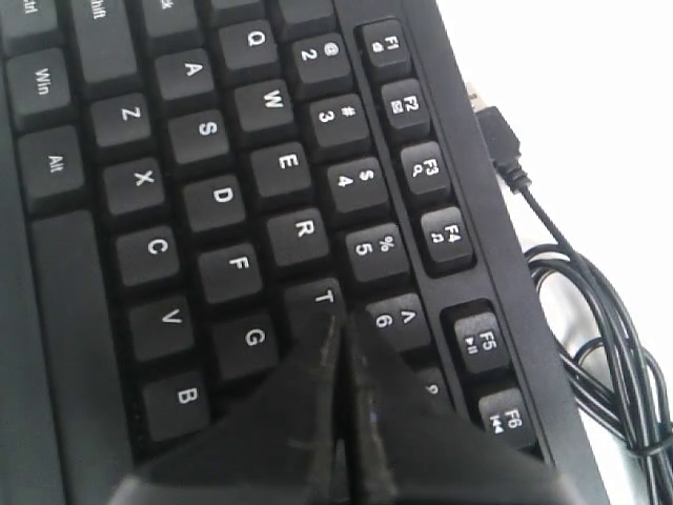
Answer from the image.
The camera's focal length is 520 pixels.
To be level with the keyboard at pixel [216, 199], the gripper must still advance three centimetres.
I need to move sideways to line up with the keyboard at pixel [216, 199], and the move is three centimetres left.
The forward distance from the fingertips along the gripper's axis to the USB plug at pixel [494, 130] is six centimetres.
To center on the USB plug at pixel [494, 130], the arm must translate right.
